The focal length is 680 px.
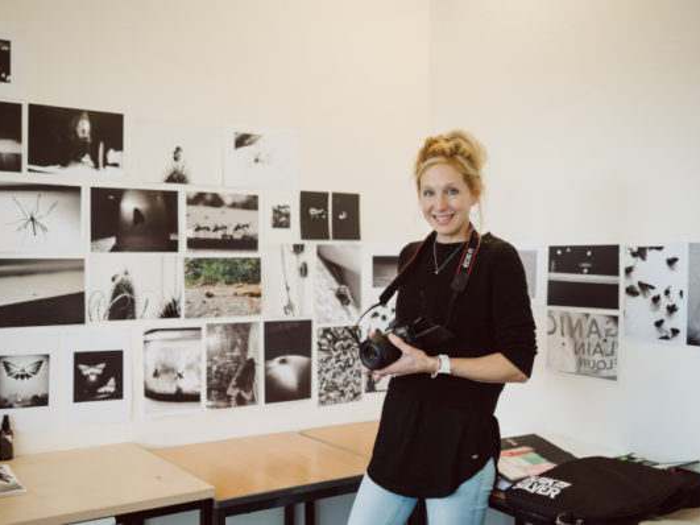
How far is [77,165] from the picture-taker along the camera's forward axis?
2242 millimetres

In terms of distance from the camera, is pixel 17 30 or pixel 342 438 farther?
pixel 342 438

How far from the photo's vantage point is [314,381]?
2.73 meters

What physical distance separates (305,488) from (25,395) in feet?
3.08

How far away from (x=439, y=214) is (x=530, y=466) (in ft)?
2.72

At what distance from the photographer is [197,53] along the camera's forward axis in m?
2.47

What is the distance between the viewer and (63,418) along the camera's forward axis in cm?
221

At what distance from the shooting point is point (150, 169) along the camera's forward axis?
2373 millimetres

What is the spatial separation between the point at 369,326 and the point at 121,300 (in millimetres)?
1044

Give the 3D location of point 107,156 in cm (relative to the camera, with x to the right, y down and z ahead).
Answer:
(-82, -36, 229)

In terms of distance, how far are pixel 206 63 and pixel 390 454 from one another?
1590mm

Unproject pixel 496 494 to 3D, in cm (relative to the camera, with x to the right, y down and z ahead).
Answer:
(40, 63, 186)

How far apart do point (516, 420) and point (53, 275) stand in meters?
1.77

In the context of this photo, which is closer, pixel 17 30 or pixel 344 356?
pixel 17 30

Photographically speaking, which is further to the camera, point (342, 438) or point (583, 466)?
point (342, 438)

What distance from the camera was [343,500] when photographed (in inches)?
112

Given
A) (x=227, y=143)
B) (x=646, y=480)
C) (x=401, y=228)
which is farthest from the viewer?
(x=401, y=228)

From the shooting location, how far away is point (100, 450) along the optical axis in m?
2.21

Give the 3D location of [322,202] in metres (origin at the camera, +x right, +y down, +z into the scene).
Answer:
(-0.11, -0.24, 2.75)

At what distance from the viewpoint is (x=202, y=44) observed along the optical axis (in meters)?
2.48

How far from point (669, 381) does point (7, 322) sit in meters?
2.05

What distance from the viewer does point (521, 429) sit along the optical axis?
8.58 feet

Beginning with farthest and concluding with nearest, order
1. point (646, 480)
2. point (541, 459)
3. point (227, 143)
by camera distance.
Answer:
point (227, 143)
point (541, 459)
point (646, 480)
